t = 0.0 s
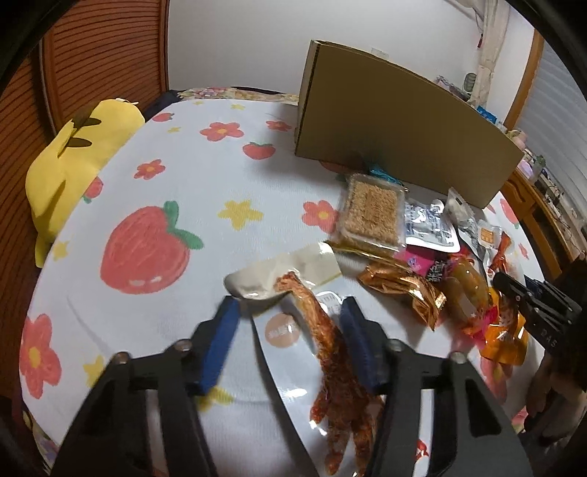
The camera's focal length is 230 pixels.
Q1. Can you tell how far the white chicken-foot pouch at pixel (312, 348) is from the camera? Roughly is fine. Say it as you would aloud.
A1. Eleven centimetres

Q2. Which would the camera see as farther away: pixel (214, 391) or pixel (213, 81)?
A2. Pixel (213, 81)

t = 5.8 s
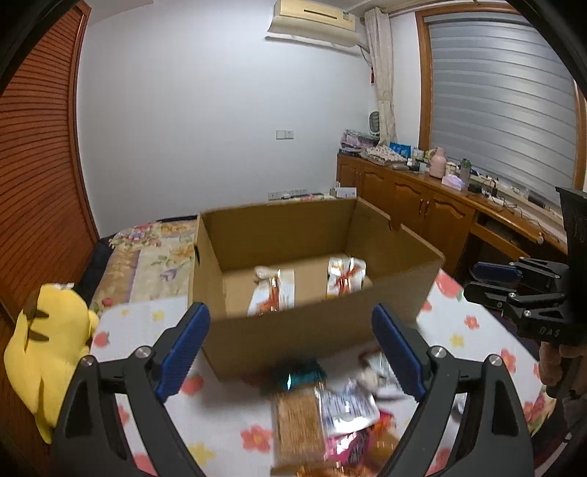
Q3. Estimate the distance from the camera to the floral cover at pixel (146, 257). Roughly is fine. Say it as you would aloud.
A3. Eighty-six centimetres

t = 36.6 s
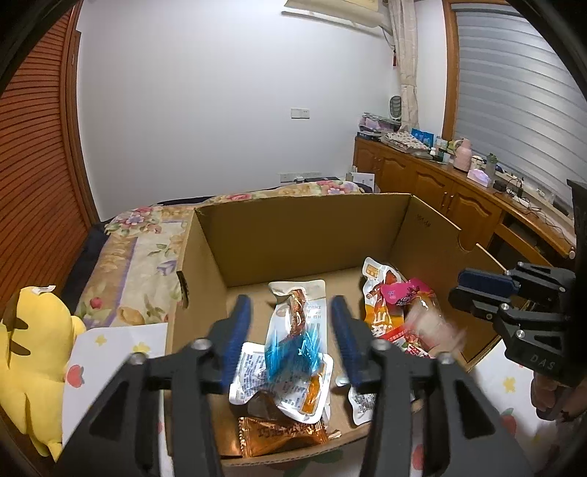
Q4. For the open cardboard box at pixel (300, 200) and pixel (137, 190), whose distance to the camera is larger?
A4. Pixel (137, 190)

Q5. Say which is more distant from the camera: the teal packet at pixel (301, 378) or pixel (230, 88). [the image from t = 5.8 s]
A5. Pixel (230, 88)

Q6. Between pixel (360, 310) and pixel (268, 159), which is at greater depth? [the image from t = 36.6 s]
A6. Pixel (268, 159)

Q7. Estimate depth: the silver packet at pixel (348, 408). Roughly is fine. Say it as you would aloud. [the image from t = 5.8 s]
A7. Nineteen centimetres

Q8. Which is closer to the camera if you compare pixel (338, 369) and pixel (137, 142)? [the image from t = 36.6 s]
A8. Pixel (338, 369)

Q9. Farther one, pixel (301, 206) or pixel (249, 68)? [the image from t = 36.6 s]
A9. Pixel (249, 68)

